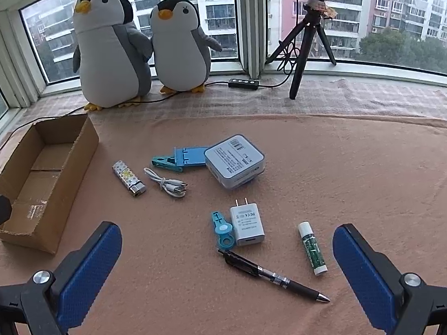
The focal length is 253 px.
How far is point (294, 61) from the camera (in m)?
0.550
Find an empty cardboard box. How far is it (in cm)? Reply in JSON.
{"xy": [46, 178], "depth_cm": 40.4}
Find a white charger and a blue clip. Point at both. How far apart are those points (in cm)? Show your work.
White charger: at (247, 222), depth ≈ 30.5 cm
Blue clip: at (222, 228), depth ≈ 29.7 cm
Difference across the image ≈ 3.1 cm
Depth difference = 30.5 − 29.7 = 0.8 cm
Straight-line distance = √(difference across the image² + depth difference²) = √(3.1² + 0.8²) = 3.2 cm
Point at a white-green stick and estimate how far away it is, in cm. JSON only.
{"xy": [313, 247], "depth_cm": 27.9}
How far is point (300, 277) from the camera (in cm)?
26.8
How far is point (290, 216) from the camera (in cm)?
33.1
